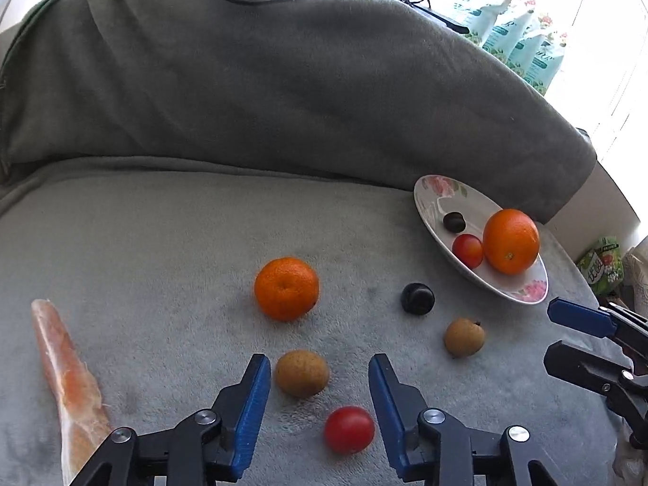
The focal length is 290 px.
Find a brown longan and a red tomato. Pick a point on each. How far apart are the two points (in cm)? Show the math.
Brown longan: pixel (302, 372), depth ≈ 13.7 cm
Red tomato: pixel (348, 429), depth ≈ 12.5 cm
Difference in the image plane ≈ 3.4 cm
Depth difference = 13.7 − 12.5 = 1.2 cm
Distance = √(difference in the image plane² + depth difference²) = √(3.4² + 1.2²) = 3.6 cm
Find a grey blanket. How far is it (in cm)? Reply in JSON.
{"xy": [135, 266], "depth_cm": 16.5}
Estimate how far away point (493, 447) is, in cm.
6.3
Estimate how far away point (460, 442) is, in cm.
6.3
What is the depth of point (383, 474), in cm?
12.8
